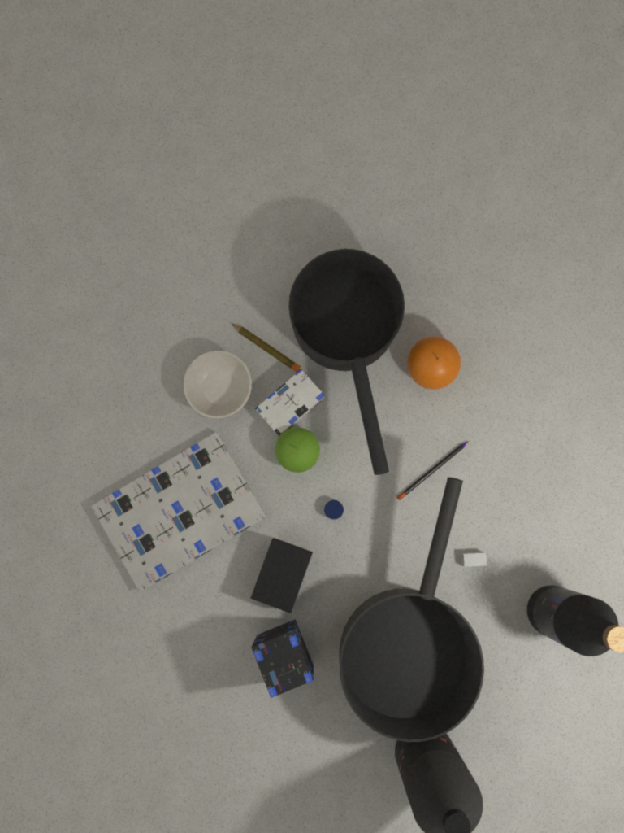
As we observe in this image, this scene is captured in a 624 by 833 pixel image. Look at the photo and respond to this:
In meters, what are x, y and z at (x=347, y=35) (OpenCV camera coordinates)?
(0.057, -0.619, 1.432)

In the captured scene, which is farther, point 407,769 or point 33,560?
point 33,560

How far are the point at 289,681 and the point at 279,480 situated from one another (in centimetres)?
30.5

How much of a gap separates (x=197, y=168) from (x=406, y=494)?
614 mm

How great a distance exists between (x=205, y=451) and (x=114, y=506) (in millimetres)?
161

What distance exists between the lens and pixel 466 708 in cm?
122.1

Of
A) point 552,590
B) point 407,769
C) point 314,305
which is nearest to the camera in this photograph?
point 407,769

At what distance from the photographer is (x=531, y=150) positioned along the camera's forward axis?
141.0cm

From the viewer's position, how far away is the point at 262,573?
4.239ft

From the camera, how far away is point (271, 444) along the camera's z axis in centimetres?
136.2

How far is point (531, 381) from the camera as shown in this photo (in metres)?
1.371

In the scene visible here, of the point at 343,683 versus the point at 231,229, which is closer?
the point at 343,683

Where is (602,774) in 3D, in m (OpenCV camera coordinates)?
(0.432, 0.532, 1.309)

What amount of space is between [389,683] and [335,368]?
0.482 meters

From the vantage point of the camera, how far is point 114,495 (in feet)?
4.396

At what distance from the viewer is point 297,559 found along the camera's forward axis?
1294 millimetres

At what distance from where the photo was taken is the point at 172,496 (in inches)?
52.73

